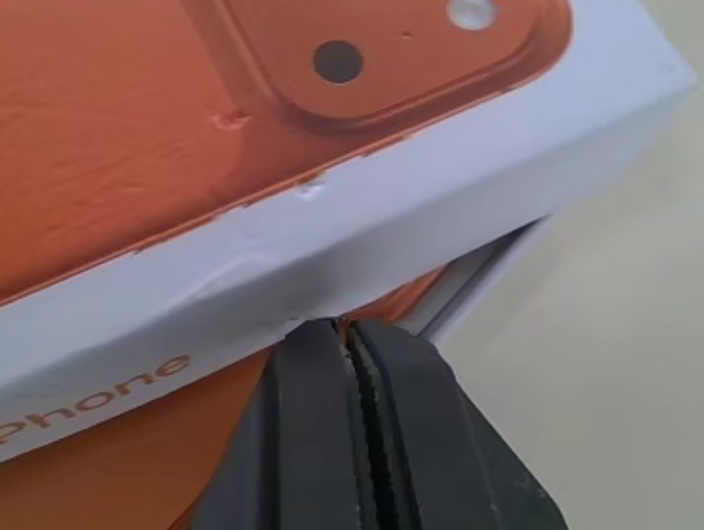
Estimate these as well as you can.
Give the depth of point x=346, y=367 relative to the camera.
0.081 m
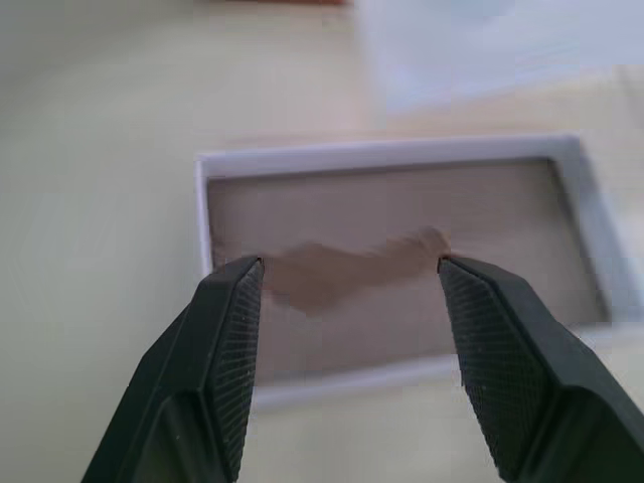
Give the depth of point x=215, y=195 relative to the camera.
0.170 m
